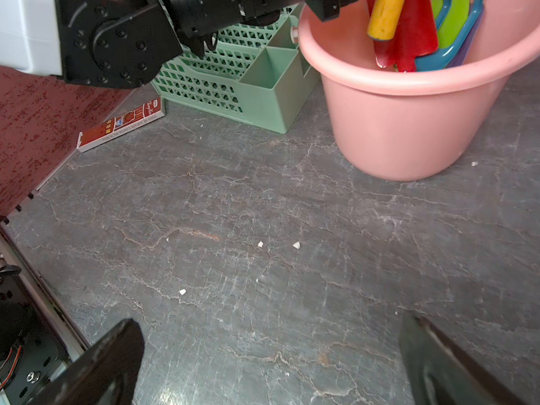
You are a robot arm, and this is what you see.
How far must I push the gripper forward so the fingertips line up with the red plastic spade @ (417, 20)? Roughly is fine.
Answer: 29 centimeters
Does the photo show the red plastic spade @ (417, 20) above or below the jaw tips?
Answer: above
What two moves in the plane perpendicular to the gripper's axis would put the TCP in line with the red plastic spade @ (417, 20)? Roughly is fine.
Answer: 16 centimeters to the right, then 9 centimeters up
